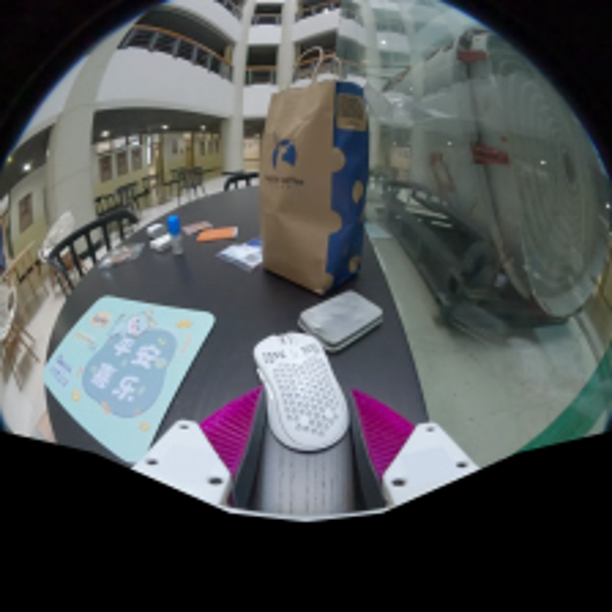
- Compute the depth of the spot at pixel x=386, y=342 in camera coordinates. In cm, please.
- Around 26.4 cm
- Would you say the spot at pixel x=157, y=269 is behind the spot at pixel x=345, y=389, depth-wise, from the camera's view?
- Yep
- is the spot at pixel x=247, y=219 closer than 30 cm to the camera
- Nope
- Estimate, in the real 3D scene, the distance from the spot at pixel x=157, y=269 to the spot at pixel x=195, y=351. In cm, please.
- Around 25.9 cm
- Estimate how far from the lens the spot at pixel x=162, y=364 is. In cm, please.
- Around 22.1 cm
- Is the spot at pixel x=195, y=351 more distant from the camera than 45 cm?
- Nope
